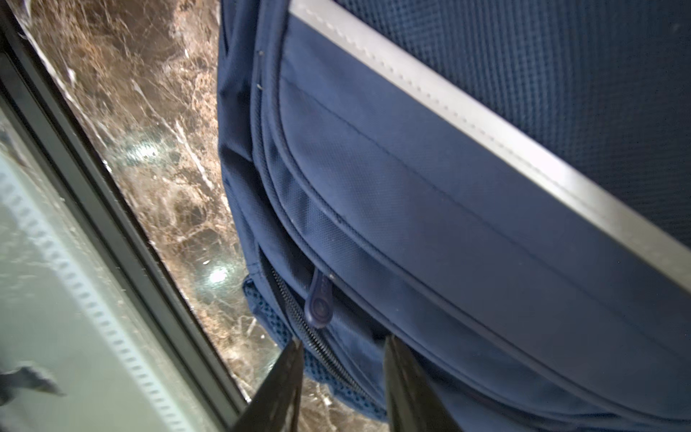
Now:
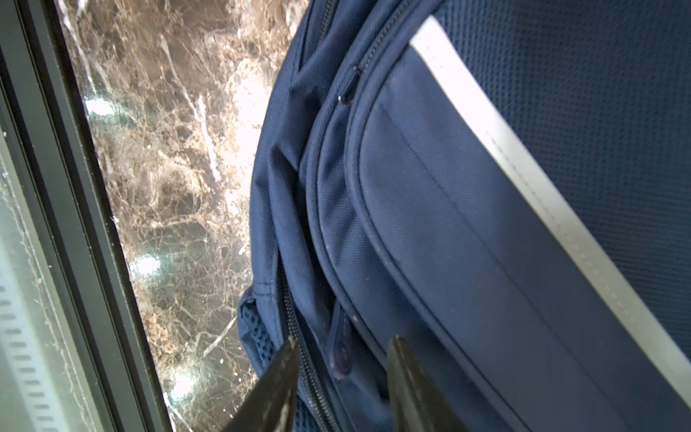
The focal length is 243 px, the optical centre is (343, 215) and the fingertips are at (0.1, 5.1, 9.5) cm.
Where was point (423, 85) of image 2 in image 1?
[314, 47]
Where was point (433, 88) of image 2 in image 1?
[326, 46]
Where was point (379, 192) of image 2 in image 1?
[310, 159]
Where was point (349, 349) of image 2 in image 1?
[328, 301]
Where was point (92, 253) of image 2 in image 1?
[146, 273]
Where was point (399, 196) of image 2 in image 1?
[330, 158]
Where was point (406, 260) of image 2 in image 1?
[351, 214]
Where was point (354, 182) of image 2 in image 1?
[287, 157]
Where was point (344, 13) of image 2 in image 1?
[242, 2]
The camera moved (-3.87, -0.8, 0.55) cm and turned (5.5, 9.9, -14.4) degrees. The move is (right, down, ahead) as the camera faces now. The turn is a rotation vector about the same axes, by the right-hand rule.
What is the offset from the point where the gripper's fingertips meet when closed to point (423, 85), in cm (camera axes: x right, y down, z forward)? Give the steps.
Match in image 1: (314, 47)
Lens distortion: small
With the camera's turn undone = (314, 47) rotated by (-5.5, -9.9, 14.4) degrees = (313, 69)
Shift in x = 313 - 423 = -110 px
Pixels from centre = 313 - 343 = -30 px
Depth = (focal length * move right - pixels from centre * move ahead) / shift = (243 * (-3.87) - (-30) * 0.55) / (-110) = (-940.41 - (-16.5)) / (-110) = -923.91 / (-110) = 8.4 cm
Right of the camera: about 2.8 cm
Down from the camera: about -4.2 cm
Offset = (right, down, depth) - fingertips = (2.8, -4.2, 8.4) - (0.1, 5.1, 9.5) = (2.7, -9.3, -1.1) cm
Would the fingertips close on that exact spot? no
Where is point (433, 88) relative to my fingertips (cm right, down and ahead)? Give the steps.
Match in image 1: (326, 46)
Lens distortion: small
With the camera's turn undone = (326, 46) rotated by (-5.5, -9.9, 14.4) degrees = (324, 73)
Shift in x = 324 - 433 = -109 px
Pixels from centre = 324 - 343 = -19 px
Depth = (focal length * move right - pixels from centre * move ahead) / shift = (243 * (-3.87) - (-19) * 0.55) / (-109) = (-940.41 - (-10.45)) / (-109) = -929.96 / (-109) = 8.5 cm
Right of the camera: about 3.2 cm
Down from the camera: about -4.2 cm
Offset = (right, down, depth) - fingertips = (3.2, -4.2, 8.5) - (0.1, 5.1, 9.5) = (3.1, -9.3, -1.0) cm
Would the fingertips close on that exact spot? no
